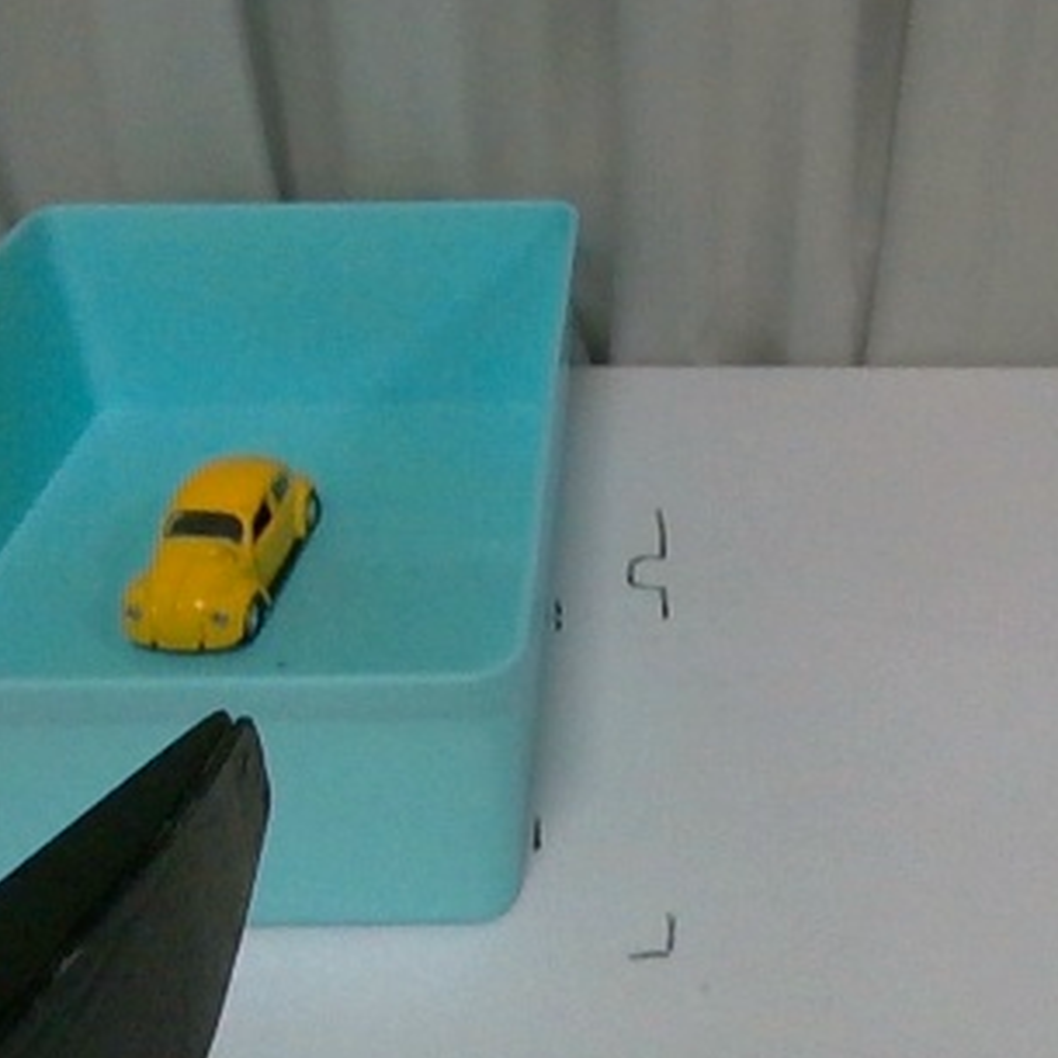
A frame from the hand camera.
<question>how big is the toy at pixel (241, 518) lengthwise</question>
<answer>Approx. 3.0 in.</answer>
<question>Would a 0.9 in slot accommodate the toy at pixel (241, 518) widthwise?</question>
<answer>No.</answer>
